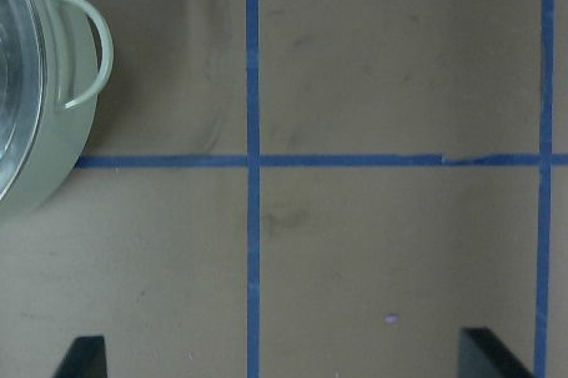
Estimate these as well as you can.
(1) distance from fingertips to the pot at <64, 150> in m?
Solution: approx. 0.270 m
